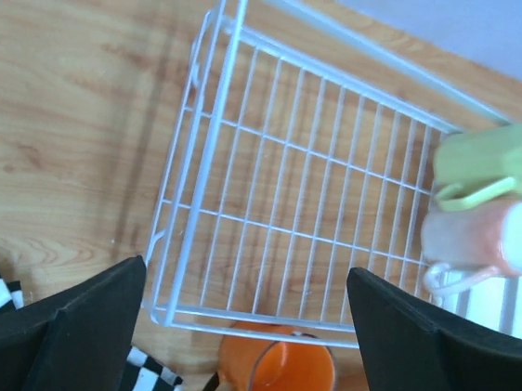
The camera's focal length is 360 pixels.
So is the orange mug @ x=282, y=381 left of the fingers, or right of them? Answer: Right.
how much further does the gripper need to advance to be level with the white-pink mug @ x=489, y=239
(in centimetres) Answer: ~14.5 cm.
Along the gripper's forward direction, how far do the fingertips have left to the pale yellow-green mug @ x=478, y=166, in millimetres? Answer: ~225 mm.
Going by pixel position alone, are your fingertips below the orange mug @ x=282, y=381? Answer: Nope.
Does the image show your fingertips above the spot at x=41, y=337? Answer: Yep.
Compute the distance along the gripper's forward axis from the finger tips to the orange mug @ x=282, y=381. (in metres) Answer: ~0.036 m.
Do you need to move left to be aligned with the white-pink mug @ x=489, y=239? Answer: Nope.
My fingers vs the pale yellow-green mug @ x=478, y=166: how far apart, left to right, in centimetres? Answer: Right: 24.9 cm.
